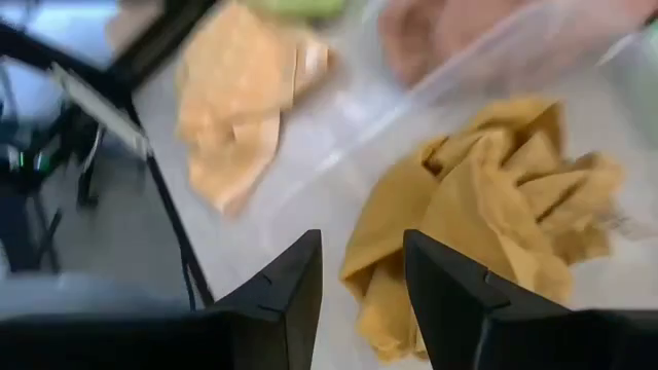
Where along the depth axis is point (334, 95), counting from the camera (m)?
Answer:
0.400 m
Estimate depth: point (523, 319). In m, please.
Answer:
0.055 m
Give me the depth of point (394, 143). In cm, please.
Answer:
36.6 cm
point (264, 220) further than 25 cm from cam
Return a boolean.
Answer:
True
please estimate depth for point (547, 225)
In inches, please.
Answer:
8.1 in
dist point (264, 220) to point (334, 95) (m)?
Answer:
0.174 m
